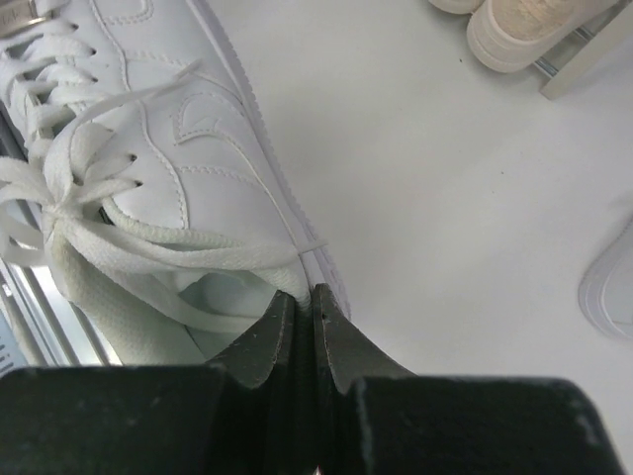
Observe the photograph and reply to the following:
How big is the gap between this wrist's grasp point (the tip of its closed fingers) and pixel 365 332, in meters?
0.275

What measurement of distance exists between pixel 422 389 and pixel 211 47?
0.176 m

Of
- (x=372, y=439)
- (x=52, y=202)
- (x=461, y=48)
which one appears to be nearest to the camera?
(x=372, y=439)

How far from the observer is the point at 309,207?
1.401 ft

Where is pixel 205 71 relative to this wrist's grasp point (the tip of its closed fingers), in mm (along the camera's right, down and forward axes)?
(-42, -90, 10)

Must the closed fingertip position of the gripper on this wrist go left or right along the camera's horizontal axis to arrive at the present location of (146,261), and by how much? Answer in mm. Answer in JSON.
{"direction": "left", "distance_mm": 48}

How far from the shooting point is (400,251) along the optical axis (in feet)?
1.367

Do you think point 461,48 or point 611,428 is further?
point 461,48

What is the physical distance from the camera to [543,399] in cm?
3.3

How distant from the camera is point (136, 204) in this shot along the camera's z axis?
124mm

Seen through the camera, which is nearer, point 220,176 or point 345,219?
point 220,176

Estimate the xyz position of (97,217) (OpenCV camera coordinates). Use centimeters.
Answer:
(-7.1, -0.8, 12.5)

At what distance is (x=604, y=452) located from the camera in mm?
31

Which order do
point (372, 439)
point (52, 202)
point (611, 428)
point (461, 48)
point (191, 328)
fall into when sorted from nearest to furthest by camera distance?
point (372, 439) < point (52, 202) < point (191, 328) < point (611, 428) < point (461, 48)

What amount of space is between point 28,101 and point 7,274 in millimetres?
384

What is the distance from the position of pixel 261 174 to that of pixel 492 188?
349 millimetres

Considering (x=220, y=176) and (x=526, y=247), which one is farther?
(x=526, y=247)

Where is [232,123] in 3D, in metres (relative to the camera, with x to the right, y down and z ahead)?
(-0.033, -0.046, 0.152)

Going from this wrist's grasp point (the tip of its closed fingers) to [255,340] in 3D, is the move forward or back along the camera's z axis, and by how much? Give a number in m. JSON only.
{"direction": "back", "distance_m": 0.059}

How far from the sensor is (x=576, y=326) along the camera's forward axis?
39.9 centimetres

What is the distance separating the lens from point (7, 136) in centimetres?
44.8

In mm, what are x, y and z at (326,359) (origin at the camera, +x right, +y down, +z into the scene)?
(2, 24, 78)

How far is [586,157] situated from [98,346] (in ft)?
1.876

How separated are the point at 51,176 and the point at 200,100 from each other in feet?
0.194

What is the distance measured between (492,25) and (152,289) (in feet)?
1.305

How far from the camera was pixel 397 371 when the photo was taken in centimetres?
7.2

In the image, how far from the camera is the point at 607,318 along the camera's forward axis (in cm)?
37.6
